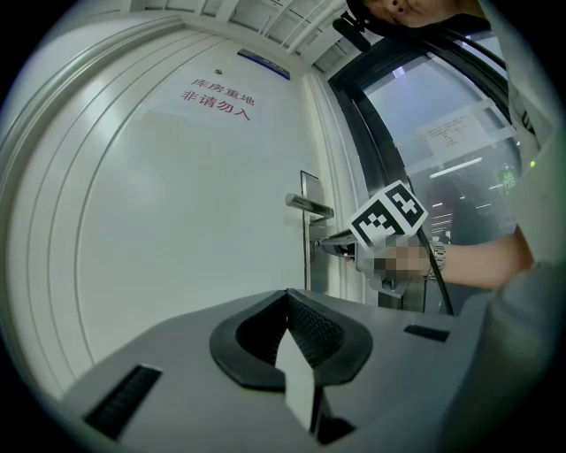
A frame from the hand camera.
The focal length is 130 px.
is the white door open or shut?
shut
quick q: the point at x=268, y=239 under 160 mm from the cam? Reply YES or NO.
NO.
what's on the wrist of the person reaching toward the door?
a metal-looking watch or bracelet
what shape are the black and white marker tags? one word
square
